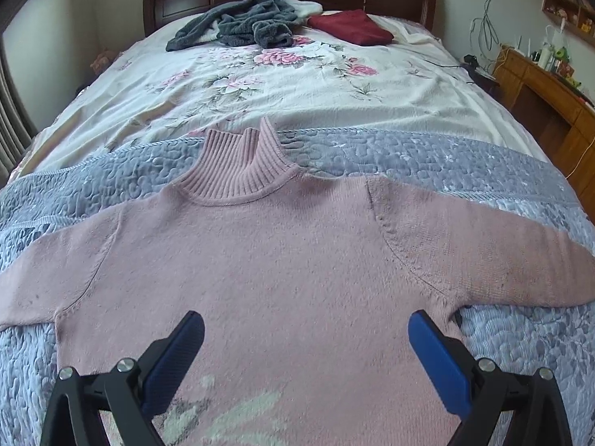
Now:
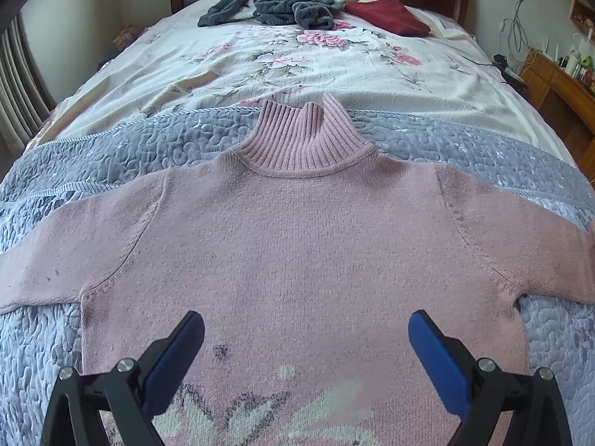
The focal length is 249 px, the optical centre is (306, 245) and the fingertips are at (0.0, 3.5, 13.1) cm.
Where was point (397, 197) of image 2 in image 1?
[324, 215]
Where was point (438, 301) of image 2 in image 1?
[356, 318]
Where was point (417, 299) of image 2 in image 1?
[334, 316]
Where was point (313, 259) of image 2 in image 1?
[236, 280]
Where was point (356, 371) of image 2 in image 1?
[269, 384]
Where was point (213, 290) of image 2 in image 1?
[154, 310]
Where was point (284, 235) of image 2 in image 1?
[214, 259]
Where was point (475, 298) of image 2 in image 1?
[402, 313]
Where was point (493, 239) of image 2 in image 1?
[430, 249]
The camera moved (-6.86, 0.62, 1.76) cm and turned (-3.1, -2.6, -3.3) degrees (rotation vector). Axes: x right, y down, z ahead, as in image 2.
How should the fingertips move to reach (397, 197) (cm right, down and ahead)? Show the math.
Same point in image 1: (324, 215)
Lens distortion: too large to triangulate
Depth ≈ 26.9 cm
Right of the camera ≈ 10.5 cm
Down from the camera ≈ -5.5 cm
From the fingertips = (right, down, depth) - fingertips = (10.5, -5.5, 26.9) - (0.0, 3.5, 13.1) = (10.5, -9.0, 13.8) cm
Between the fingers? no
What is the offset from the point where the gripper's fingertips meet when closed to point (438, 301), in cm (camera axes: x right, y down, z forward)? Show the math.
Same point in image 1: (356, 318)
Lens distortion: too large to triangulate
Depth ≈ 20.2 cm
Right of the camera ≈ 12.0 cm
Down from the camera ≈ 5.1 cm
From the fingertips = (right, down, depth) - fingertips = (12.0, 5.1, 20.2) - (0.0, 3.5, 13.1) = (12.0, 1.6, 7.1) cm
Between the fingers? no
